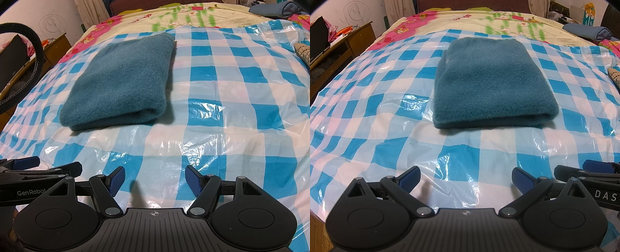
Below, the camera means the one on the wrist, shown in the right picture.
The spot at pixel [431, 99]: less than 20 inches from camera? Write 1 for yes and 0 for no.
1
From where this photo was taken, how far away is the teal fleece garment located at [490, 85]? Round it.
9 inches.
Which sits closer to the camera, the spot at pixel [350, 85] or the flowered bedspread located at [504, 21], in this frame?
The spot at pixel [350, 85].
What's the as-the-crow-flies distance from the flowered bedspread located at [504, 21] to the teal fleece garment located at [490, 85]? Round it.
23 inches.
